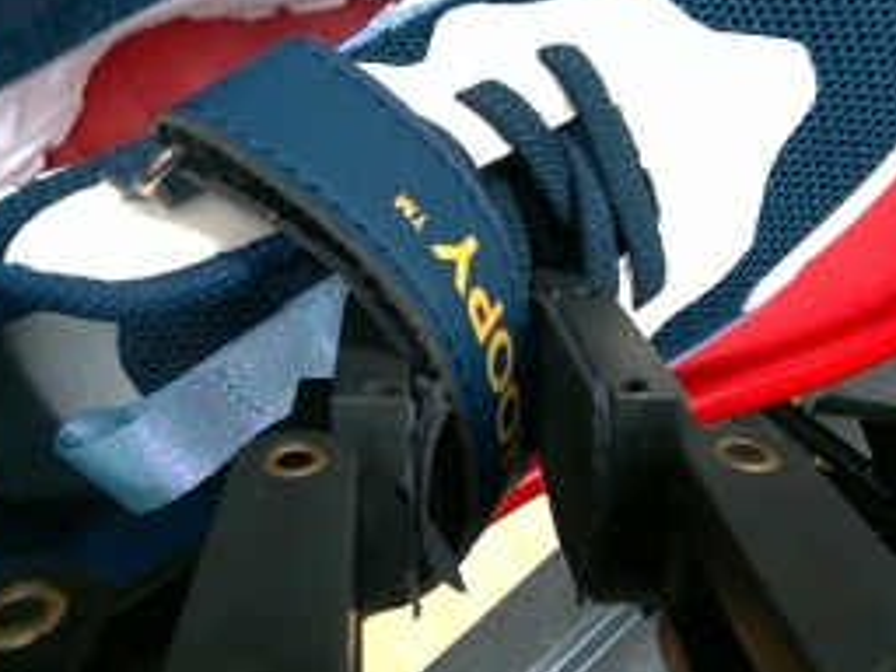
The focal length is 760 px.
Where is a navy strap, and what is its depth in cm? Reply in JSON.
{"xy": [299, 138], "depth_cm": 8.5}
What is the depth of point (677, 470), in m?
0.071
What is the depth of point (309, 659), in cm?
4.9
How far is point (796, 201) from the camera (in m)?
0.151
